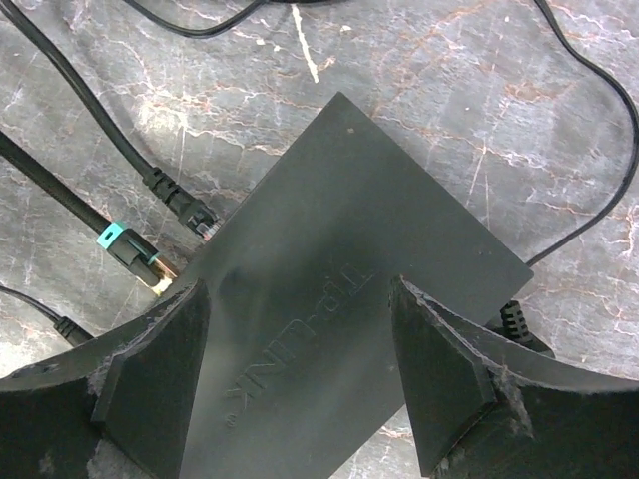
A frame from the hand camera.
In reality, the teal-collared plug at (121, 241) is 1.3 centimeters wide.
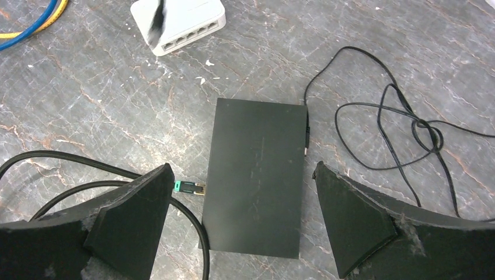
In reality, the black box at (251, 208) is 9.8 centimeters wide.
